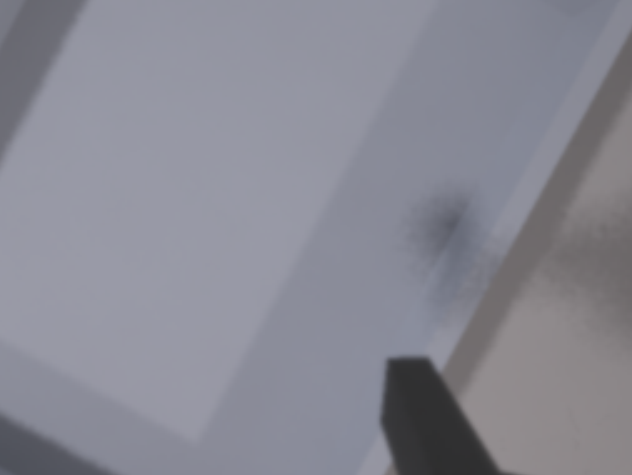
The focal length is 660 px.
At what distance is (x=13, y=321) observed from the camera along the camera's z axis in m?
0.229

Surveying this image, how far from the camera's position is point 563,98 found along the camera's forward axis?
0.225 metres

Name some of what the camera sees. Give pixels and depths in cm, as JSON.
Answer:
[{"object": "tray", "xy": [201, 176], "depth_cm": 23.9}]

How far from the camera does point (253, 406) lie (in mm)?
243

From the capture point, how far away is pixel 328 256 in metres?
0.247

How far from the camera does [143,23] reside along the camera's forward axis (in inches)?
9.27
